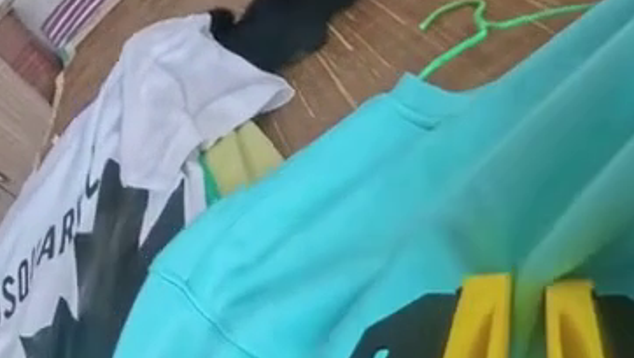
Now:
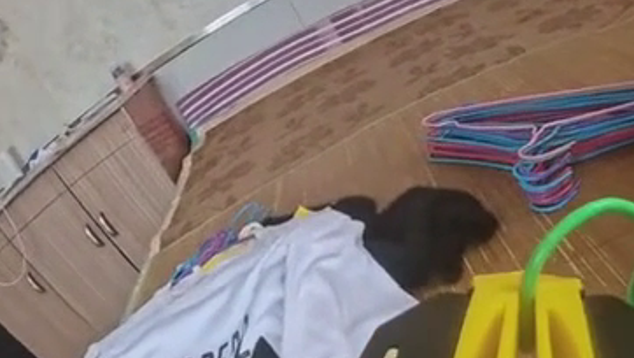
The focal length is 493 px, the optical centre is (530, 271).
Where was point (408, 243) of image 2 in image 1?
[263, 21]
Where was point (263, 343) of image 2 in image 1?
[109, 163]
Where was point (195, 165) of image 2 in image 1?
[67, 79]
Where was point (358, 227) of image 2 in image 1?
[204, 18]
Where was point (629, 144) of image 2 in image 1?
out of view
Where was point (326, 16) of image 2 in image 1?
out of view
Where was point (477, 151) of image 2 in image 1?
out of view
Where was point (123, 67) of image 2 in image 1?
out of view
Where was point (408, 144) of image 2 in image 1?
out of view
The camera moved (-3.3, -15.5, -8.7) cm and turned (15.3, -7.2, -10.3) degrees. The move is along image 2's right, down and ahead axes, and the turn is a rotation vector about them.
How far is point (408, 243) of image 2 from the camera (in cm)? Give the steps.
Same point in image 1: (263, 21)
Lens distortion: too large to triangulate
Estimated depth ≈ 65.5 cm
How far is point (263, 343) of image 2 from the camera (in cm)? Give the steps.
Same point in image 1: (109, 163)
Lens distortion: too large to triangulate
Estimated depth ≈ 55.2 cm
